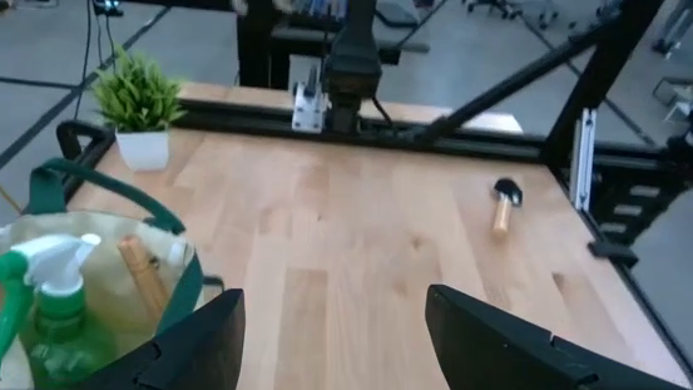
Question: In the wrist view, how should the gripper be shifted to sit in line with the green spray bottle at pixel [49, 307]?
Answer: Left: 7.2 in, down: 3.6 in.

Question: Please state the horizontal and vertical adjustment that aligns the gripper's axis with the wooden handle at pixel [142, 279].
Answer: Left: 5.0 in, down: 3.3 in.

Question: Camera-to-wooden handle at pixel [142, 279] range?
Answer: Roughly 12.1 in.

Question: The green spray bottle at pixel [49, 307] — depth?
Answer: Roughly 11.1 in.

